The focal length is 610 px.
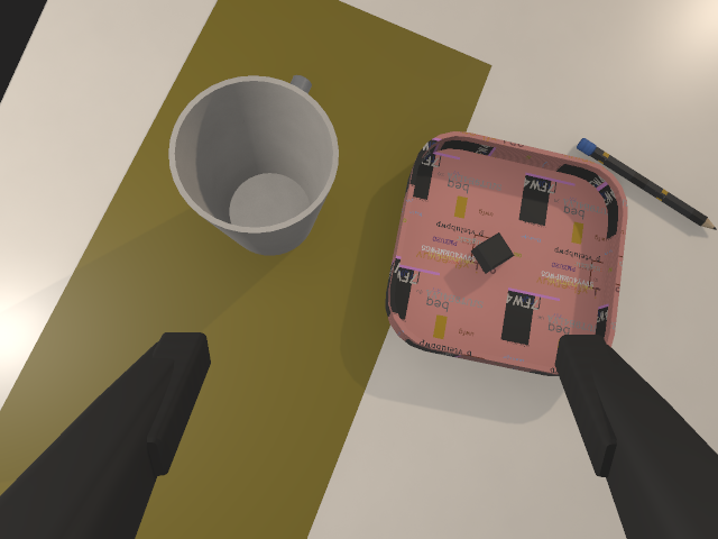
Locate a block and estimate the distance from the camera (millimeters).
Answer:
(491,253), 412 millimeters

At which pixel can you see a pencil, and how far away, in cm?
(644, 183), 44.6 cm

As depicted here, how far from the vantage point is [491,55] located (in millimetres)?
468

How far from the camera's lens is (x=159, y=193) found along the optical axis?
0.43 metres

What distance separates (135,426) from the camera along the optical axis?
8.4 cm

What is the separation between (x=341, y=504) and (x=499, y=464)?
108 millimetres

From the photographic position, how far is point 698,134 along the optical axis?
46.7cm

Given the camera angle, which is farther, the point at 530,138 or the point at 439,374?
the point at 530,138

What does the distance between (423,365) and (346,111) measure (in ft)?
0.63

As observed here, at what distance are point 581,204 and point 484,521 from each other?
0.23 meters

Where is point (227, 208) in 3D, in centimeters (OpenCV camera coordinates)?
(-8.8, -4.1, 41.9)

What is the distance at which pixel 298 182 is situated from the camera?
42.8 centimetres

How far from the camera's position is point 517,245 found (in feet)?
1.43

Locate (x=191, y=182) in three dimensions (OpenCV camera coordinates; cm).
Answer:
(-9.2, -4.8, 34.3)

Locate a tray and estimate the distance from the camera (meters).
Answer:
(543, 234), 0.437 meters

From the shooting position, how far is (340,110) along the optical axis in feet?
1.47

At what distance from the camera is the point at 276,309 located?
41.7 centimetres

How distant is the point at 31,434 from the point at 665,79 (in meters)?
0.52

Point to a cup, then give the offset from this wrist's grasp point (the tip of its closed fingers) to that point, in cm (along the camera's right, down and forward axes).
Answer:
[255, 161], offset (-7.3, -8.6, 30.5)

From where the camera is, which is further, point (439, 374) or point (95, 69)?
point (95, 69)
